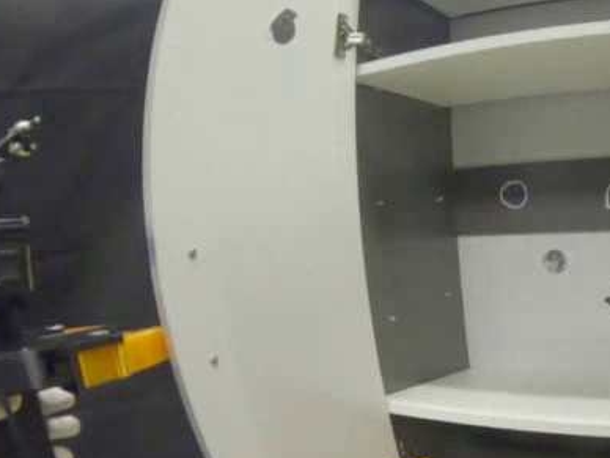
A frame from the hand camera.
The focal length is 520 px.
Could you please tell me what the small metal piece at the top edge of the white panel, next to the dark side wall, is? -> A cabinet hinge
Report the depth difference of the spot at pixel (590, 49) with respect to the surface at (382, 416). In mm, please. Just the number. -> -180
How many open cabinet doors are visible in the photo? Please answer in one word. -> One
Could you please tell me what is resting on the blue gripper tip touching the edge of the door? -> The gripper tip touching the door's edge is actually yellow-orange, not blue, and nothing is resting on it.
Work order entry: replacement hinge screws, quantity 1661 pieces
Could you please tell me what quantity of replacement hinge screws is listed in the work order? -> 1661 pieces
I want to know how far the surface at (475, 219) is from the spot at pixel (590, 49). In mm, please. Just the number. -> 456
